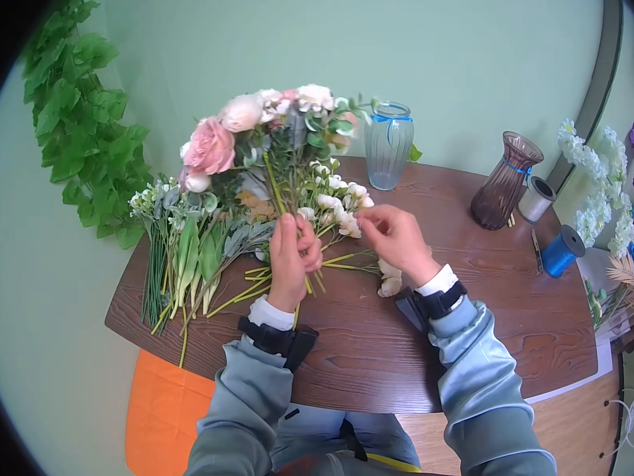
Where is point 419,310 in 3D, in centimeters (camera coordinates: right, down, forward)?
(14.3, 10.2, 31.2)

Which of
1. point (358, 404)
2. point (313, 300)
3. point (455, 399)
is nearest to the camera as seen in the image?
point (455, 399)

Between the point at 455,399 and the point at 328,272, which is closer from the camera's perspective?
the point at 455,399

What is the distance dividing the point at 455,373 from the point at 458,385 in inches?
0.86

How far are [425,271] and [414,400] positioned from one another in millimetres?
210

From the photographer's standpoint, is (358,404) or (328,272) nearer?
(358,404)

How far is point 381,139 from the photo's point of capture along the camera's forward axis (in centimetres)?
42.7

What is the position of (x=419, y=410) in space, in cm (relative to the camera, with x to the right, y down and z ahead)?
(15.4, 27.1, 28.6)

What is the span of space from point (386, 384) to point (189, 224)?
18.00 inches

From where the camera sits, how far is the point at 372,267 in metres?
0.42

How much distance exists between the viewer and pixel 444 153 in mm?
587

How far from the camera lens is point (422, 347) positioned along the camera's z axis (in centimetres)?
33.2

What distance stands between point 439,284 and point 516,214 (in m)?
0.44

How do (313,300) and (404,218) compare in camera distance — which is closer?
(404,218)

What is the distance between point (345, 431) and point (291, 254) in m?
0.43

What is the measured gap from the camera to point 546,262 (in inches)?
14.81

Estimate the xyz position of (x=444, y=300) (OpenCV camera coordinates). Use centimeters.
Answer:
(16.1, 8.0, 27.0)

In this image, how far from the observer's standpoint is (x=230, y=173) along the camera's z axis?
254mm

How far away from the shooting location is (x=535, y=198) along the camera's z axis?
1.415 ft

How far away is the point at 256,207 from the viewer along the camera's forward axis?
1.405 ft

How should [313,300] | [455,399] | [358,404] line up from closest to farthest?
[455,399], [358,404], [313,300]

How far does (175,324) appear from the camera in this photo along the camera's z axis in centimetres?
39.2

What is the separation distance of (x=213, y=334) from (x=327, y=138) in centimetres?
36.1
